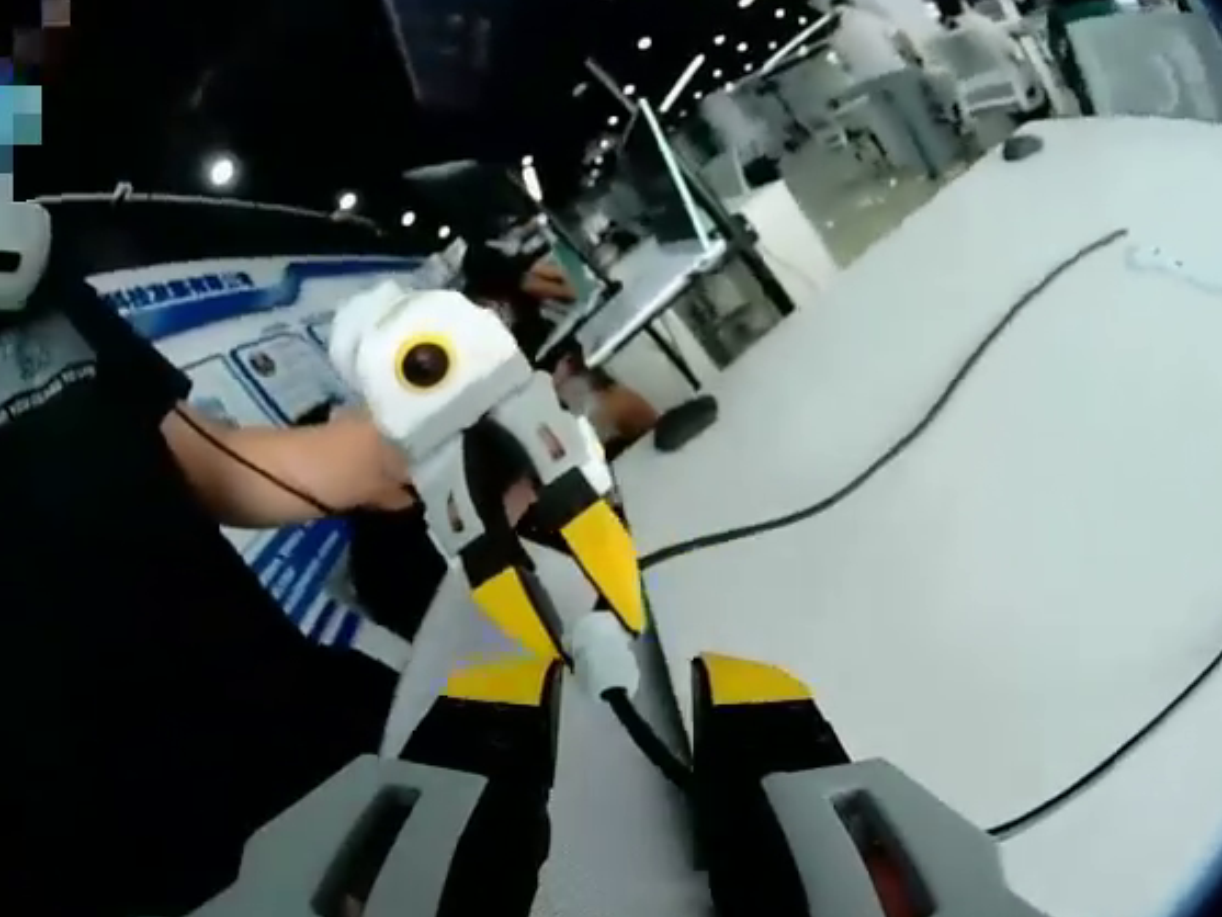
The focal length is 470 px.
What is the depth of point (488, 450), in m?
0.223
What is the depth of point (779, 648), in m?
0.270
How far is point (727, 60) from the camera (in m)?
4.045
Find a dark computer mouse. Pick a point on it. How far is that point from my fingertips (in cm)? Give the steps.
Where the fingertips would meet: at (622, 646), depth ≈ 12.5 cm
Dark computer mouse: at (683, 424), depth ≈ 57.2 cm
Ahead = object depth − fingertip depth = 57.2 − 12.5 = 44.7 cm
Right of the fingertips ≈ 8.9 cm
Down from the fingertips ≈ -7.4 cm
Distance = √(ahead² + right² + down²) = √(44.7² + 8.9² + (-7.4)²) = 46.2 cm
